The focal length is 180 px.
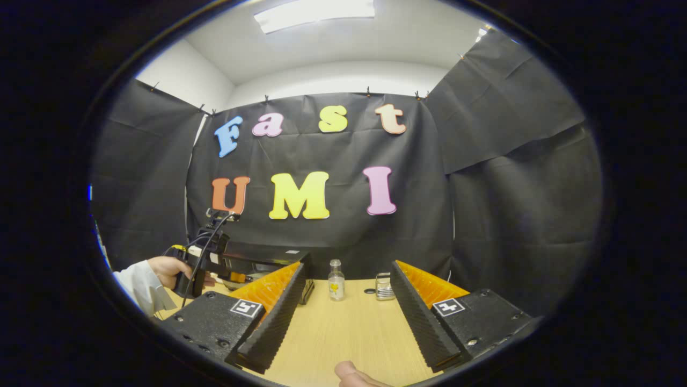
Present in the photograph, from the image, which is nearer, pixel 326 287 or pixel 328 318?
pixel 328 318

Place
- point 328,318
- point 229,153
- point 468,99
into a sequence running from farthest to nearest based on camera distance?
point 229,153 → point 468,99 → point 328,318

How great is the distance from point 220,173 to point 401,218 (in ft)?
3.860

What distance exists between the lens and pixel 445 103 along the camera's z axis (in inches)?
31.05

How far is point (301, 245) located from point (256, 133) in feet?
2.838

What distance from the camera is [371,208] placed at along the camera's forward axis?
94.6 centimetres

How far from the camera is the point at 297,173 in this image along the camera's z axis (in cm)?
96.8

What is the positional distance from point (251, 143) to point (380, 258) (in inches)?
45.43

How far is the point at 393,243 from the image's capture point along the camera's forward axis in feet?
3.028

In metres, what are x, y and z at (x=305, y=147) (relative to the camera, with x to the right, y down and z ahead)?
(-0.240, -0.342, 0.991)

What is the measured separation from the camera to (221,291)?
0.491 metres

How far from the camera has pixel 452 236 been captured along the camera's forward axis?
861 millimetres

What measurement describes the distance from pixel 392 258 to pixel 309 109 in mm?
1211

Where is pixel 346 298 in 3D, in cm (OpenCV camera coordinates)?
(0.8, 47.0, 59.5)

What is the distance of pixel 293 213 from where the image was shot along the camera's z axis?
937 millimetres

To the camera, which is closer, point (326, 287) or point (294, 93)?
point (326, 287)

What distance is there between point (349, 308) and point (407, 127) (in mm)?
1159

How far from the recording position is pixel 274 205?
937 mm

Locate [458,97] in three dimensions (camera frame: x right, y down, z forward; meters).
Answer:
(0.652, -0.647, 0.655)

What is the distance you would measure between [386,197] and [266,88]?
183.2 centimetres

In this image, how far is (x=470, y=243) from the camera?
68.5 cm

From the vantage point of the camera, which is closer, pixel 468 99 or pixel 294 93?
pixel 468 99

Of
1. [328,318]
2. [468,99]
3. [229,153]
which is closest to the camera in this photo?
[328,318]
